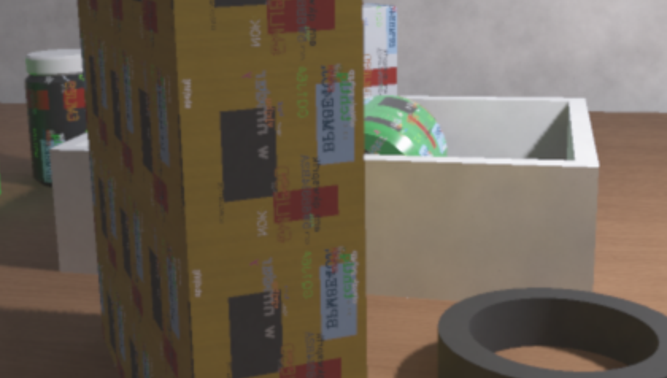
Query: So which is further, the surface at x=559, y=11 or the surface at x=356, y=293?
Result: The surface at x=559, y=11
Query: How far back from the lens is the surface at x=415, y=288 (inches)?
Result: Around 20.1 in
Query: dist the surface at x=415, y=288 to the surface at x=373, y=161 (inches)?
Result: Around 2.8 in
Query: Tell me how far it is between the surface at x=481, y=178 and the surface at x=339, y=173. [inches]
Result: Around 8.7 in
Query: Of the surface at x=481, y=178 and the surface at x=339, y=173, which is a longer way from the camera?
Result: The surface at x=481, y=178
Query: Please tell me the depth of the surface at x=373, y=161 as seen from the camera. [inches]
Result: Around 19.6 in
